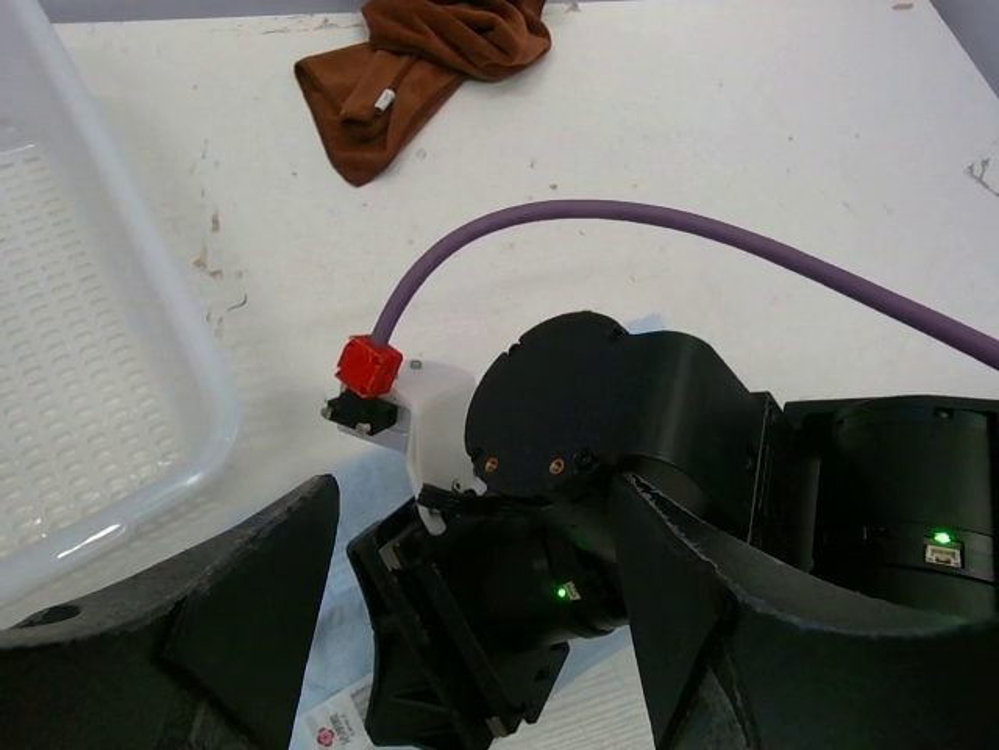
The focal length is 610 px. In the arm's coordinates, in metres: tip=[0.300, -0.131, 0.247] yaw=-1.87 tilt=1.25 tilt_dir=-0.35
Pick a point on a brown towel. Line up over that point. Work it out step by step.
Brown towel: pixel (425, 46)
Spot straight below the gripper: (446, 539)
Gap right in the image ≈ -0.025 m
Gap up in the image ≈ 0.401 m
Image right, in the arm's axes = (cos(yaw), sin(yaw)) = (cos(-1.87), sin(-1.87)) = (-0.295, -0.956)
Image up, in the arm's axes = (-sin(yaw), cos(yaw)) = (0.956, -0.295)
Move = gap right * image right + gap up * image up = -0.025 * (-0.295, -0.956) + 0.401 * (0.956, -0.295) = (0.391, -0.094) m
Goal = tip + move = (0.300, -0.131) + (0.391, -0.094) = (0.691, -0.225) m
Length of the move = sqrt(0.391^2 + (-0.094)^2) = 0.402 m
Lined up before moving (within 0.02 m)? 0.402 >= 0.02, so no
